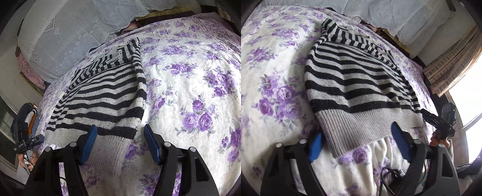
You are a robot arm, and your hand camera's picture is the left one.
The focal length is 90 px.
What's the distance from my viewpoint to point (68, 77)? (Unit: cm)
59.5 centimetres
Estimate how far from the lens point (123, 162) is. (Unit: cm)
9.8 centimetres
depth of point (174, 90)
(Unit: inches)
4.9 inches
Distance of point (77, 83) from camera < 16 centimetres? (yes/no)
no
